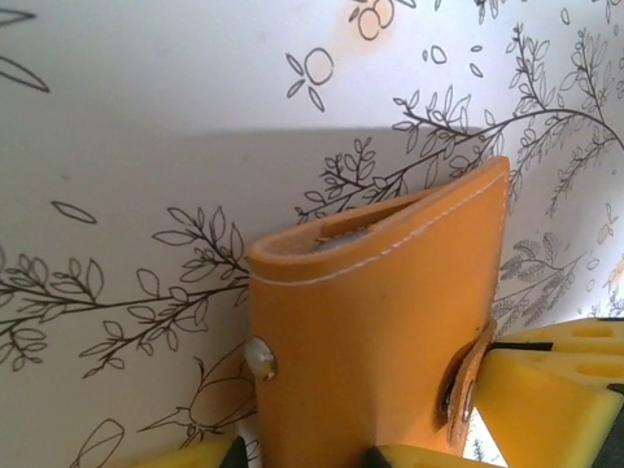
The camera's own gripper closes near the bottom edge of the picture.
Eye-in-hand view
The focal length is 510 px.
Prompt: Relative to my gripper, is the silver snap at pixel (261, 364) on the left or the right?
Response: It's left for the silver snap at pixel (261, 364).

